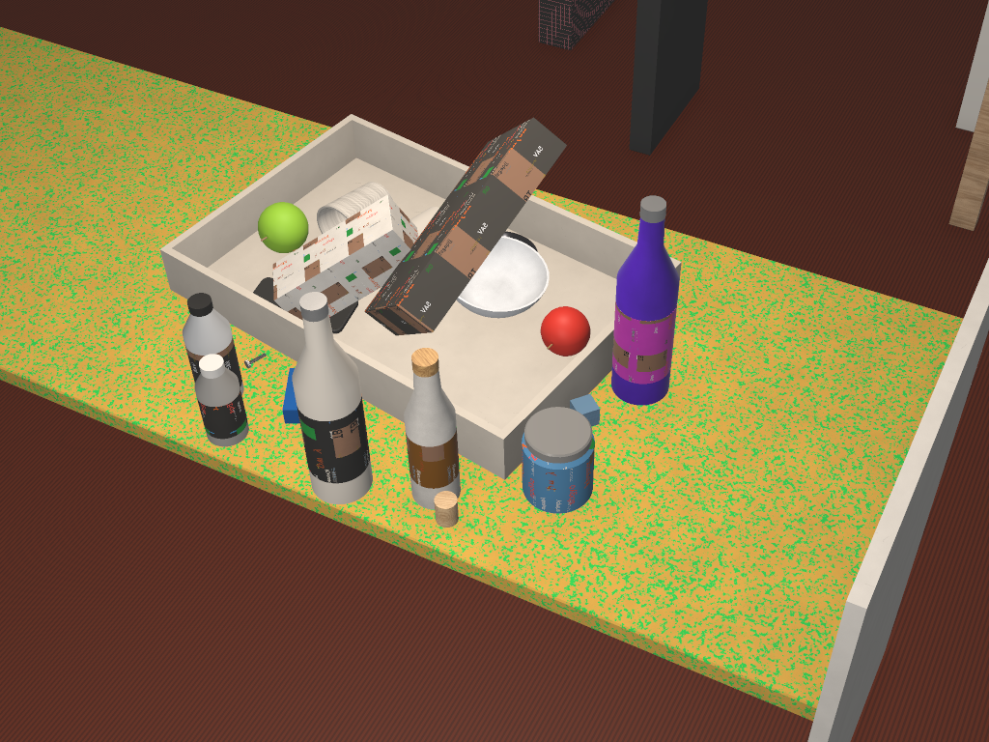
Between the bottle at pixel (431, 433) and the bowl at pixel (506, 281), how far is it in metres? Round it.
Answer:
0.4 m
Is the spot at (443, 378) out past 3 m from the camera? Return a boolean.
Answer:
false
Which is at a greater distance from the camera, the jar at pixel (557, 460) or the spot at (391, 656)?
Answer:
the spot at (391, 656)
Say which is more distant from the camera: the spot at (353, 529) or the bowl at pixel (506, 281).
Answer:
the spot at (353, 529)
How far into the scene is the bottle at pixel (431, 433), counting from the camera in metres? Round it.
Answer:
1.6 m
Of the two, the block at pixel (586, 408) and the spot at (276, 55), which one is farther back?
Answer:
the spot at (276, 55)
